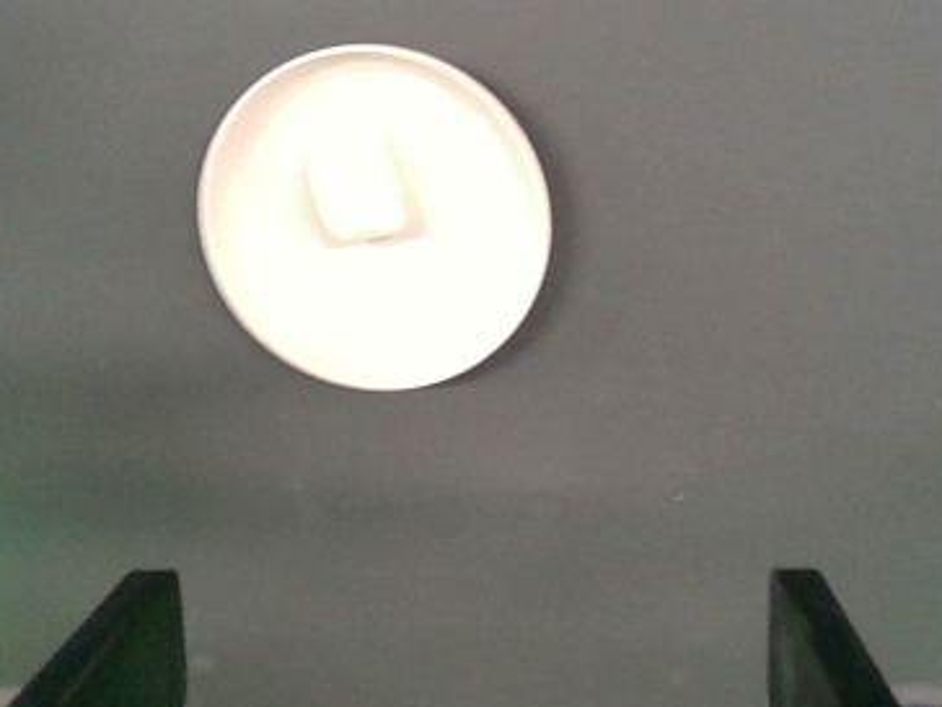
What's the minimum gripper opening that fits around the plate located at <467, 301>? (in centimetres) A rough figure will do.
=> I'd estimate 20 cm.
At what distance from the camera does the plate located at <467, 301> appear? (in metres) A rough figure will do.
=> I'd say 0.57 m.
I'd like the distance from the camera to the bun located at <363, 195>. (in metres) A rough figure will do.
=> 0.55 m, roughly.
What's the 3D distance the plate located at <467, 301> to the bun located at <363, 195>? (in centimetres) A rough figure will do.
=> I'd say 8 cm.
